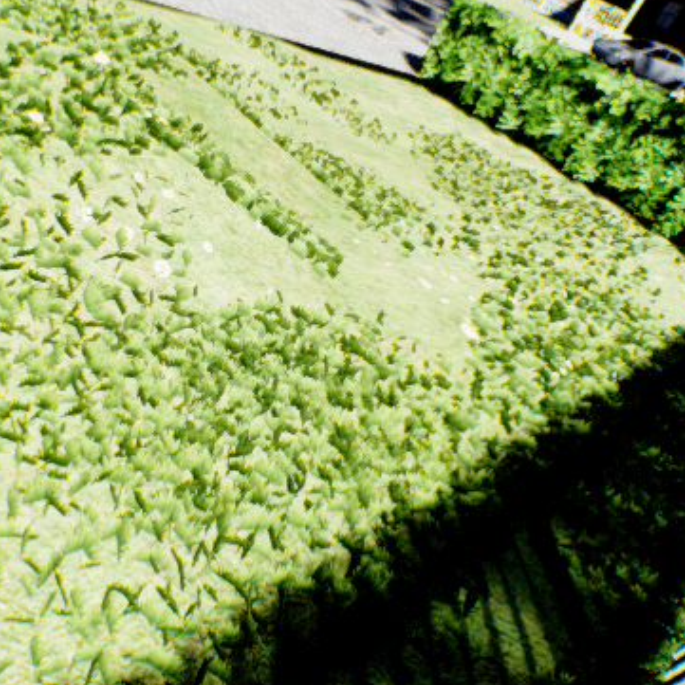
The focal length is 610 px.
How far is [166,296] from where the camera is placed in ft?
9.54

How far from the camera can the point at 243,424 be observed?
8.89ft

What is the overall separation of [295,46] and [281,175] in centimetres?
657

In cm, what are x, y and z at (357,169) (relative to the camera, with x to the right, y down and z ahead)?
(15, -180, 616)

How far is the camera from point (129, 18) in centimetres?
585

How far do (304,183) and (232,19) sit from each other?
5.61 metres

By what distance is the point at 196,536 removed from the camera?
214 cm

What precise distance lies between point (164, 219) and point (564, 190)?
29.2 ft

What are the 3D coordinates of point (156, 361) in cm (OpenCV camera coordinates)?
(-85, 8, 271)

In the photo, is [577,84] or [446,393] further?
[577,84]

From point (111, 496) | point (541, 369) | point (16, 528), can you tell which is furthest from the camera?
point (541, 369)

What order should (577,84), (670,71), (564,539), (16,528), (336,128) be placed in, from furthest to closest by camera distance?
(670,71)
(577,84)
(336,128)
(564,539)
(16,528)

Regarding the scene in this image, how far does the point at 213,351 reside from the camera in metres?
2.87

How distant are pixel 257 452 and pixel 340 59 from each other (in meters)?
10.5

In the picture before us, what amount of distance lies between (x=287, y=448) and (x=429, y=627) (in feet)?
2.66

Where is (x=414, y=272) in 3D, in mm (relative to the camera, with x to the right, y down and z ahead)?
(542, -579, 4870)

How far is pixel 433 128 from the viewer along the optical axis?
1012 cm

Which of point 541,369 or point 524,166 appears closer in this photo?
point 541,369

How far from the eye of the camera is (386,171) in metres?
6.66

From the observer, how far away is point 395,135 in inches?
336

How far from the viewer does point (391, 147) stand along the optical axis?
7806mm

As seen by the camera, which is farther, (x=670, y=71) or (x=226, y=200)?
(x=670, y=71)

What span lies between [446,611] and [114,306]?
1840 millimetres
